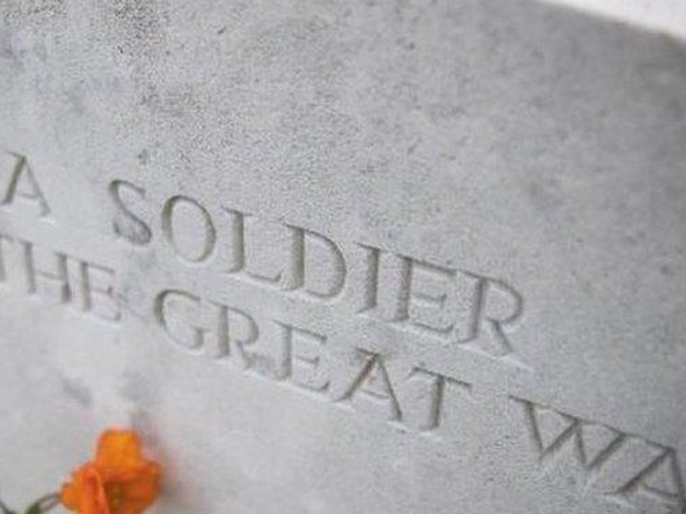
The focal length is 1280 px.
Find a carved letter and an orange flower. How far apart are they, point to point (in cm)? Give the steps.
Carved letter: at (569, 437), depth ≈ 30.7 cm
Orange flower: at (112, 494), depth ≈ 35.9 cm
Offset across the image ≈ 11.4 cm
Depth offset = 35.9 - 30.7 = 5.2 cm
Straight-line distance = sqrt(offset across the image^2 + depth offset^2) = sqrt(11.4^2 + 5.2^2) = 12.5 cm
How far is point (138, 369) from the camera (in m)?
0.376
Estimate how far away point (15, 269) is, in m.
0.383
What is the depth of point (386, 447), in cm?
33.9
